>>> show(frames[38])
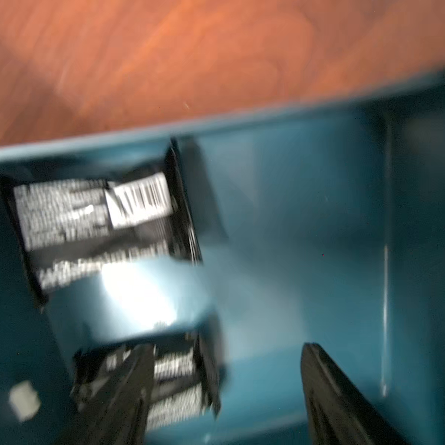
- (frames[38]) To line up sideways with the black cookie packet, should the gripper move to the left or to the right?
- Left.
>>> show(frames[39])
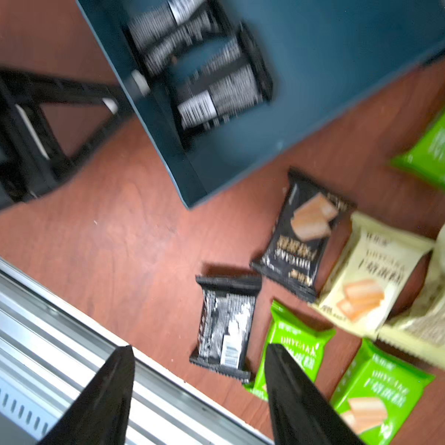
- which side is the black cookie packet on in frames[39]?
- Right.
